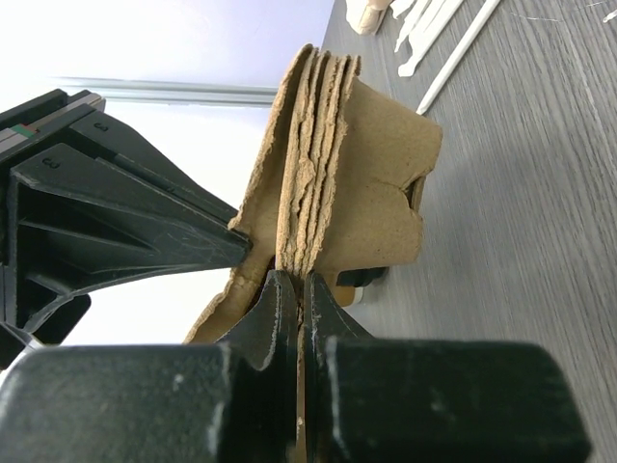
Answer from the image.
Prompt: Can you estimate how far pixel <594, 227> is from pixel <6, 157>? (Unit: cm) Roughly is fine. Say it as you would aloud.
Response: Twenty-two centimetres

Prompt: Which is further off, pixel <348, 278> or pixel <138, 272>?
Response: Pixel <348, 278>

Prompt: what is distance of pixel <208, 333> to the camera
(Unit: cm) Roughly is fine. Say it as you would aloud.
Response: Fifteen centimetres

Prompt: Depth reading at pixel <130, 196>? (Unit: cm) Roughly is fine. Say it as you would aloud.
Response: Thirteen centimetres

Prompt: For pixel <594, 227> and pixel <27, 139>, which is farther from the camera?
Response: Pixel <594, 227>

Prompt: Could you estimate how far pixel <6, 157> is from the camera? (Unit: cm) Roughly is fine. Say it as you would aloud.
Response: Twelve centimetres

